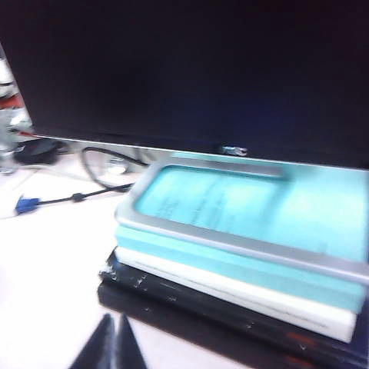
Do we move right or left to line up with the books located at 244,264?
Right

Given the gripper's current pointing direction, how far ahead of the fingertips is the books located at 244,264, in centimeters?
19.0 cm

